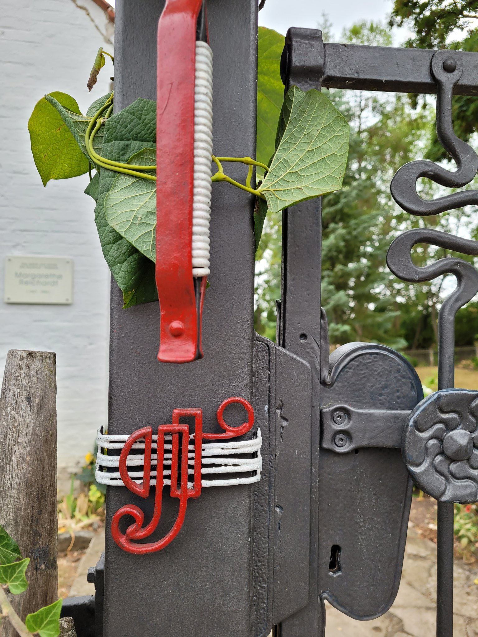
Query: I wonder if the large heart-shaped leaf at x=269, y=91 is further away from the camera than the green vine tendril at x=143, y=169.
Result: yep
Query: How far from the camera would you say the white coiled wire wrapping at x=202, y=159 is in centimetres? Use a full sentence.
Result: Relative to the camera, the white coiled wire wrapping at x=202, y=159 sits at a depth of 36.2 cm.
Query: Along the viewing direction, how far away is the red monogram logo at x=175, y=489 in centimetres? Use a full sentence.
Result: Relative to the camera, the red monogram logo at x=175, y=489 sits at a depth of 41.4 cm.
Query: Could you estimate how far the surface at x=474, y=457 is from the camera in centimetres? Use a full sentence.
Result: Measured from the camera, the surface at x=474, y=457 is 48.1 cm away.
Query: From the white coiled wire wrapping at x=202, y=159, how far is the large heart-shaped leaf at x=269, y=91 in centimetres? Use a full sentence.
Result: The distance separating the white coiled wire wrapping at x=202, y=159 and the large heart-shaped leaf at x=269, y=91 is roughly 20.4 cm.
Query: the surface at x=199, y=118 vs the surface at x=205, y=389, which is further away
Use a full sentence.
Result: Out of the surface at x=199, y=118 and the surface at x=205, y=389, the one further from the camera is the surface at x=205, y=389.
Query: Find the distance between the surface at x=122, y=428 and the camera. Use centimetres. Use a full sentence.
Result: From where the picture was taken, the surface at x=122, y=428 is about 42.9 cm away.
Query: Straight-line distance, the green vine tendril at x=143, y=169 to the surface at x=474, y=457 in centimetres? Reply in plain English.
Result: Straight-line distance, the green vine tendril at x=143, y=169 to the surface at x=474, y=457: 33.8 cm.
